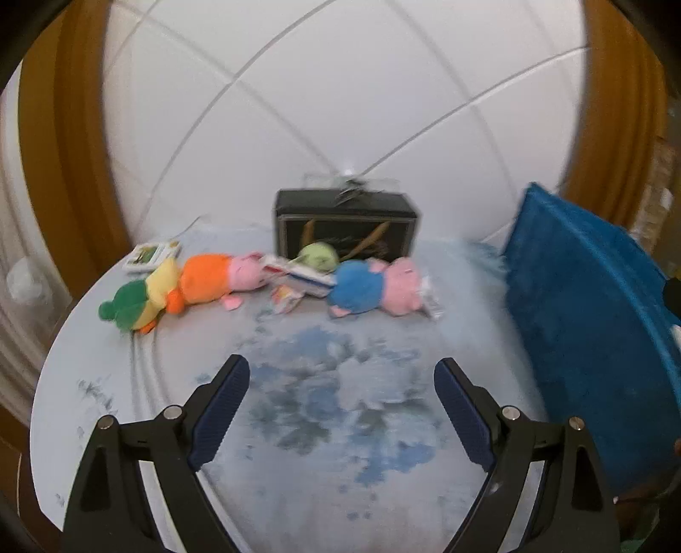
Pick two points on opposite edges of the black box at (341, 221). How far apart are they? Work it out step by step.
Real size: about 27.4 cm
Edges: (273, 221), (419, 221)
Size in the image = 419 - 273 = 146 px
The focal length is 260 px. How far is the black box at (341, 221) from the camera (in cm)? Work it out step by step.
Depth = focal length * real size / size in the image = 260 * 27.4 / 146 = 48.8 cm
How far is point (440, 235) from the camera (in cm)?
75.9
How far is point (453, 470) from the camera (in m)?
0.281
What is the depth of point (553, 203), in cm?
33.7
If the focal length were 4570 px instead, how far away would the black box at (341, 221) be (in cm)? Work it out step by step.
Depth = focal length * real size / size in the image = 4570 * 27.4 / 146 = 857.7 cm
